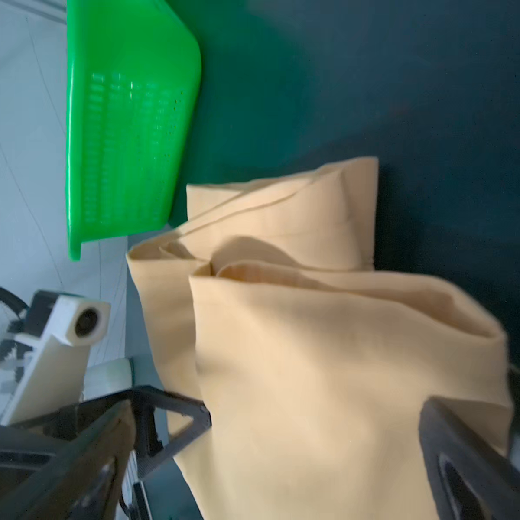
(1) Scanning sideways across the image, starting from which edge, right or left, would the green basket near x=132, y=47 turn up sooner?
Solution: left
(2) Would panning the wrist camera slightly left bring the green basket near x=132, y=47 nearer the image centre?
Solution: yes
